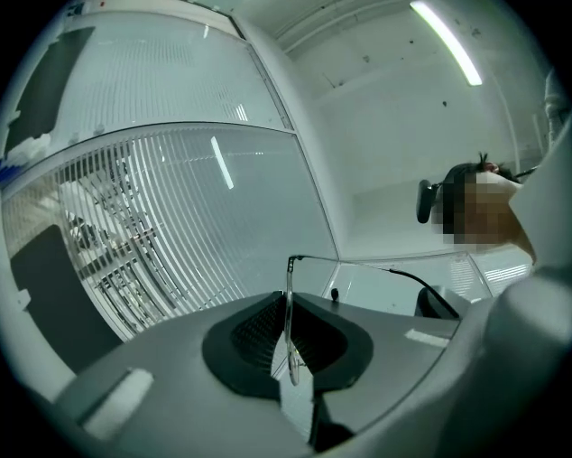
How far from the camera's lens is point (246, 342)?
0.064 meters

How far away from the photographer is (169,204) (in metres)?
0.369

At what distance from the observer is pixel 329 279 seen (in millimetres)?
1098

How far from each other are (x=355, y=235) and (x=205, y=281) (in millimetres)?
1553

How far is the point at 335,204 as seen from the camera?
1.282 m

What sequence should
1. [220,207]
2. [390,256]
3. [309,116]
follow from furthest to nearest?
[309,116] → [390,256] → [220,207]

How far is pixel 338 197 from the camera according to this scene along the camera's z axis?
54.47 inches

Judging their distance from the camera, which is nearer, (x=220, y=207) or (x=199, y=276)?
(x=199, y=276)

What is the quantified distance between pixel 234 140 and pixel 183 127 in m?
0.238

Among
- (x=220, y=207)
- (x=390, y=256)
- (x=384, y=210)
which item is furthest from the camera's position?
(x=384, y=210)

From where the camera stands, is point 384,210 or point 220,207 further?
point 384,210

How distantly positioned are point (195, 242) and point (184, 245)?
1.52 inches

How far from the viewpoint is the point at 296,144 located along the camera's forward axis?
94.6 cm

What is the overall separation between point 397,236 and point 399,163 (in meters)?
0.873

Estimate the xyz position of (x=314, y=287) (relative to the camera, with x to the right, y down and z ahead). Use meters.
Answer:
(0.203, 0.422, 0.922)

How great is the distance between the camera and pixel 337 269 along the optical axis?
3.935 ft

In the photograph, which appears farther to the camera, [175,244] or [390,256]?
[390,256]

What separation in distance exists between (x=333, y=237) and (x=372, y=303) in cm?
62.9

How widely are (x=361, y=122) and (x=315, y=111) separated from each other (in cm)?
57.3

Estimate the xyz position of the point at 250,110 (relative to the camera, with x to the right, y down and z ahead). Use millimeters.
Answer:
(-214, -705, 648)

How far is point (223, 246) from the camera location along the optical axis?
19.80 inches

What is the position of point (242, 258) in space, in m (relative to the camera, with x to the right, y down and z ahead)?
(-0.186, 0.127, 0.556)

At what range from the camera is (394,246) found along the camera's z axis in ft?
3.516
